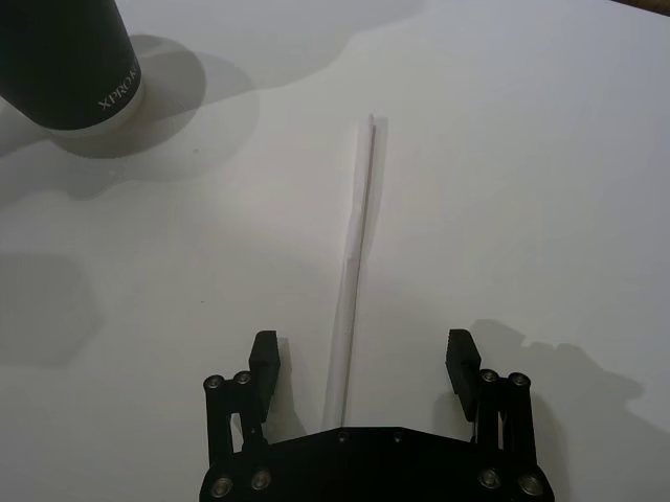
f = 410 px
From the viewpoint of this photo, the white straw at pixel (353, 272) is 200 millimetres away.
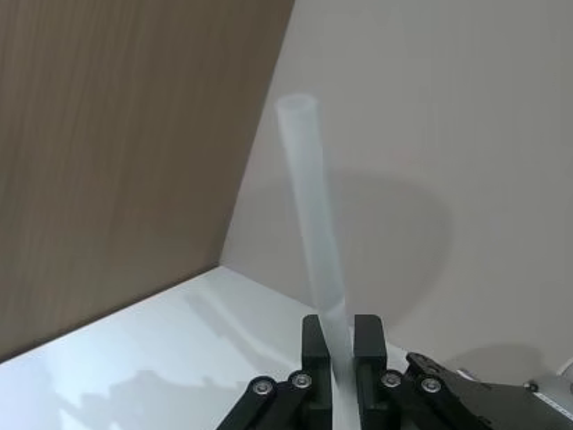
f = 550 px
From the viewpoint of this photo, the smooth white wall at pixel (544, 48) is 639 millimetres away.
